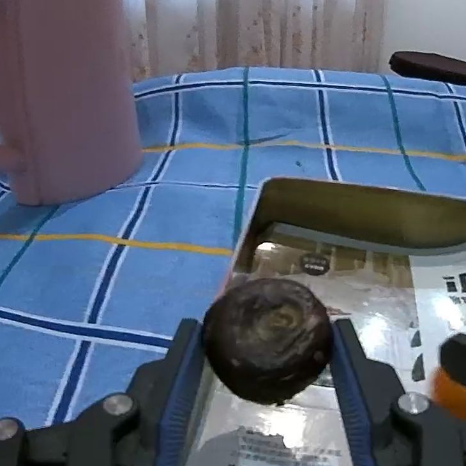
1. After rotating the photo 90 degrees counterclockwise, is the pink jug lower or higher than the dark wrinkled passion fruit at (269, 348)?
Lower
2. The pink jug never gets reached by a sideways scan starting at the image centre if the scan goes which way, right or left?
Right
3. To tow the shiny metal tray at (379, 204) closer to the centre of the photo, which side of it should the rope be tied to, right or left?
Left
